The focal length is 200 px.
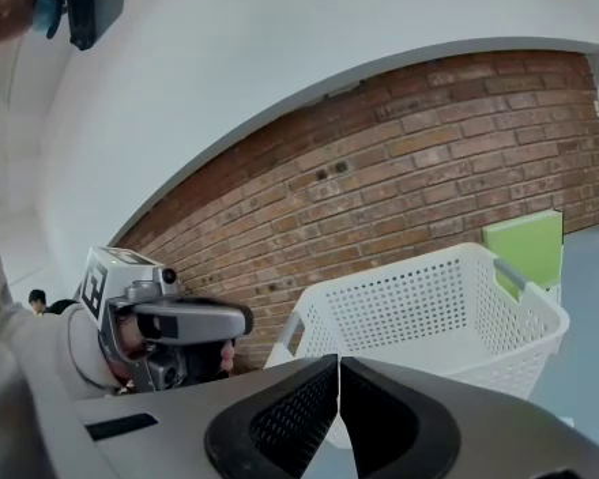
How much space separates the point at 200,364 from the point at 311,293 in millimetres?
274

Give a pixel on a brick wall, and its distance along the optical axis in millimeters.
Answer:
(419, 163), 565 millimeters

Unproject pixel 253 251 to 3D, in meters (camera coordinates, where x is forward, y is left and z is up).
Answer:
(0.899, 0.199, -0.049)

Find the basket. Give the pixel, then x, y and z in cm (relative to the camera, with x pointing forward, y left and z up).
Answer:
[433,313], at (35.6, -27.8, -15.4)

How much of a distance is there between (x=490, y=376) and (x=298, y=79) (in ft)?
2.311

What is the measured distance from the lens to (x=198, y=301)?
0.179m

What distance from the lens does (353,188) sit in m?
0.669

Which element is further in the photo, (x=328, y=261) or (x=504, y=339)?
(x=328, y=261)

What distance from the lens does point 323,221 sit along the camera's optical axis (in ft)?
2.436

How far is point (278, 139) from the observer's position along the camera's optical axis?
71.1 centimetres

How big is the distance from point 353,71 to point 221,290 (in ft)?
3.529

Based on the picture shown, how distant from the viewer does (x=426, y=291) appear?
13.80 inches

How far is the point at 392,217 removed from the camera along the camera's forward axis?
647 millimetres

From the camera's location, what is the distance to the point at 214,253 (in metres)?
0.992

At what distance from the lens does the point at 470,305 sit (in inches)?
12.68

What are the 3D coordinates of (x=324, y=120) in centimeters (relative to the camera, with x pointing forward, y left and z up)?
(63.5, -7.3, 39.5)

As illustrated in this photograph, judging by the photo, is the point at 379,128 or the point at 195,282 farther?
the point at 195,282

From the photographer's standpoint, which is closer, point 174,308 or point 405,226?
point 174,308

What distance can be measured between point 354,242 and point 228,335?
626mm
